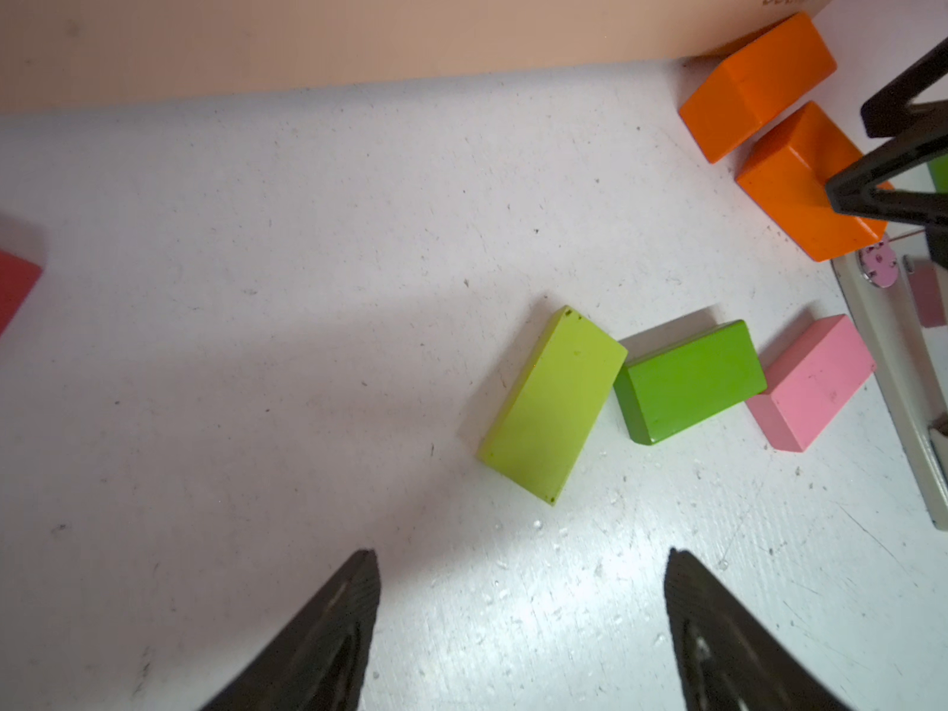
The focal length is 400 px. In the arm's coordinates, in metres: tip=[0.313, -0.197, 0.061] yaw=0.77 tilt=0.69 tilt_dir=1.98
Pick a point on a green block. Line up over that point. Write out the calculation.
Green block: at (542, 425)
Where the gripper would land: (480, 526)
Gap right in the image ≈ 0.018 m
Gap up in the image ≈ 0.033 m
Image right, in the arm's axes = (cos(yaw), sin(yaw)) = (cos(0.77), sin(0.77)) = (0.718, 0.696)
Image up, in the arm's axes = (-sin(yaw), cos(yaw)) = (-0.696, 0.718)
Move = gap right · image right + gap up · image up = 0.018 · (0.718, 0.696) + 0.033 · (-0.696, 0.718) = (-0.010, 0.036) m
New position = tip + move = (0.313, -0.197) + (-0.010, 0.036) = (0.303, -0.161) m
Distance to move = √((-0.010)² + 0.036²) = 0.037 m
Already lined up (within 0.02 m)? 0.037 ≥ 0.02, so no
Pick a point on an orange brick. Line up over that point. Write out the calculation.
Orange brick: at (767, 75)
Where the gripper would land: (480, 526)
Gap right in the image ≈ 0.111 m
Gap up in the image ≈ 0.166 m
Image right, in the arm's axes = (cos(yaw), sin(yaw)) = (cos(0.77), sin(0.77)) = (0.718, 0.696)
Image up, in the arm's axes = (-sin(yaw), cos(yaw)) = (-0.696, 0.718)
Move = gap right · image right + gap up · image up = 0.111 · (0.718, 0.696) + 0.166 · (-0.696, 0.718) = (-0.036, 0.196) m
New position = tip + move = (0.313, -0.197) + (-0.036, 0.196) = (0.277, -0.001) m
Distance to move = √((-0.036)² + 0.196²) = 0.199 m
Already lined up (within 0.02 m)? 0.199 ≥ 0.02, so no
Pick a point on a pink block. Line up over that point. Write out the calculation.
Pink block: at (822, 368)
Where the gripper would land: (480, 526)
Gap right in the image ≈ 0.145 m
Gap up in the image ≈ 0.055 m
Image right, in the arm's axes = (cos(yaw), sin(yaw)) = (cos(0.77), sin(0.77)) = (0.718, 0.696)
Image up, in the arm's axes = (-sin(yaw), cos(yaw)) = (-0.696, 0.718)
Move = gap right · image right + gap up · image up = 0.145 · (0.718, 0.696) + 0.055 · (-0.696, 0.718) = (0.066, 0.140) m
New position = tip + move = (0.313, -0.197) + (0.066, 0.140) = (0.379, -0.057) m
Distance to move = √(0.066² + 0.140²) = 0.155 m
Already lined up (within 0.02 m)? 0.155 ≥ 0.02, so no
